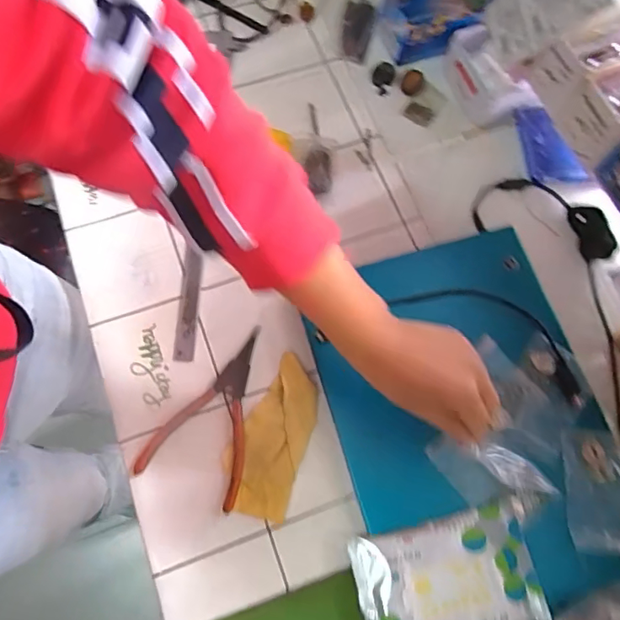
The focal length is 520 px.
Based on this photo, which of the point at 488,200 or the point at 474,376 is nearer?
the point at 474,376

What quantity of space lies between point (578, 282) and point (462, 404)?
0.870 feet

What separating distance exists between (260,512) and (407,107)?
46.9 cm

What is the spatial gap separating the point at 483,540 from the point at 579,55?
1.345ft

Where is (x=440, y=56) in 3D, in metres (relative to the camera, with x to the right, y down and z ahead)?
(0.152, -0.297, 0.616)

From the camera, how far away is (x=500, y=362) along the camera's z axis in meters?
0.482

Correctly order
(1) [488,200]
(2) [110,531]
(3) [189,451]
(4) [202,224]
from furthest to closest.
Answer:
1. (2) [110,531]
2. (1) [488,200]
3. (3) [189,451]
4. (4) [202,224]

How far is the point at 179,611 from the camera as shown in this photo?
43.2cm

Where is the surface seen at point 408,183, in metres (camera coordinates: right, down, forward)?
(0.112, -0.143, 0.592)

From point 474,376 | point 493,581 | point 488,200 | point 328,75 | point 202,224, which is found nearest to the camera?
point 202,224

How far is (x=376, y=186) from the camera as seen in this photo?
58.5cm

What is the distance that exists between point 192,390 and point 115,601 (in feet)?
2.770

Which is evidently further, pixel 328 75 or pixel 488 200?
pixel 328 75

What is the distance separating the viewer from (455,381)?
13.90 inches

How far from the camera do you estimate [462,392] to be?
1.168 ft

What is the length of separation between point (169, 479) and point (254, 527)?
0.089m

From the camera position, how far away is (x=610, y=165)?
44.5cm

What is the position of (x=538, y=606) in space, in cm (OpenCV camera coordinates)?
(18.1, 23.6, 40.9)

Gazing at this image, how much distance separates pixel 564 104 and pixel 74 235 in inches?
19.22

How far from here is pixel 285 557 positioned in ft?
1.484

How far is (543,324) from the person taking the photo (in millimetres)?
500

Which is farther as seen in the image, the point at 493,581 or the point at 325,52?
the point at 325,52

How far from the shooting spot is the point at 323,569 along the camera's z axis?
447mm
